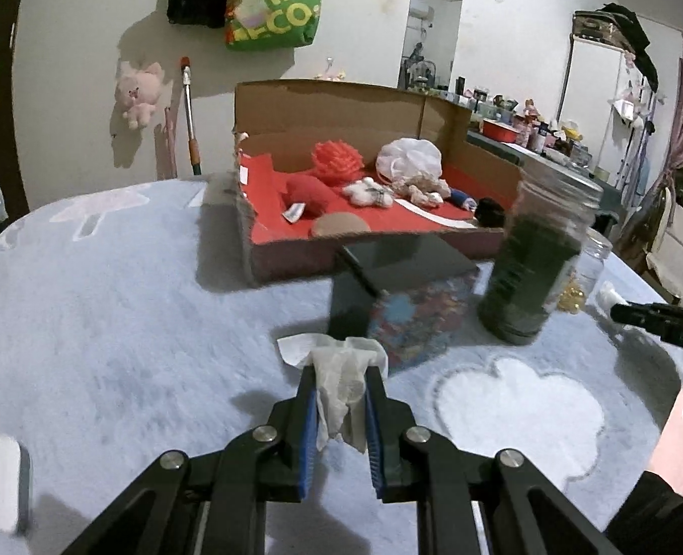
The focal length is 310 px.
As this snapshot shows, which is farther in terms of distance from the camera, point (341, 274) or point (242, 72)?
point (242, 72)

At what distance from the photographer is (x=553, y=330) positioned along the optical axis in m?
0.214

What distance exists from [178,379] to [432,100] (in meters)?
0.494

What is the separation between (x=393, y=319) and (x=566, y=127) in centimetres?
218.5

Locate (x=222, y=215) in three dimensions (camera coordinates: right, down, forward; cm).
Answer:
(-12.2, -6.5, 29.9)

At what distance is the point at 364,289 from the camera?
131mm

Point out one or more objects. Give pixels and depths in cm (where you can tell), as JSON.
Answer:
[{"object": "open cardboard box", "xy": [323, 99], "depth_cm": 38.0}, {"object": "crumpled white tissue", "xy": [339, 381], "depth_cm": 11.1}, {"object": "patterned black-lidded tin", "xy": [402, 300], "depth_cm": 13.3}, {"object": "white mesh ball", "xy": [408, 160]}, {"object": "red puff", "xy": [336, 160], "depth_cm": 35.4}]

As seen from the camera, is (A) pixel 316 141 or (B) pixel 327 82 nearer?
(B) pixel 327 82

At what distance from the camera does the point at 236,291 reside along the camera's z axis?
21.0 centimetres

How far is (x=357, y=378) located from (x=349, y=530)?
0.222ft

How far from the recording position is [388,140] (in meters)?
0.445

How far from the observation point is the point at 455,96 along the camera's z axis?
1231mm

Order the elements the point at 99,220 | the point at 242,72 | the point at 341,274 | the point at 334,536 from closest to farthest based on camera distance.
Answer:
the point at 334,536
the point at 341,274
the point at 99,220
the point at 242,72

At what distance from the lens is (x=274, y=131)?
1.263ft

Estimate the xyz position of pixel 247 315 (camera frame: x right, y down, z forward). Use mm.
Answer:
(-60, 24, 192)

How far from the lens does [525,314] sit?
0.602 ft

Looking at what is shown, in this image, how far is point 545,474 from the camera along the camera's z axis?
0.379ft

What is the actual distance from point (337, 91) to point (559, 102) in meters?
2.120
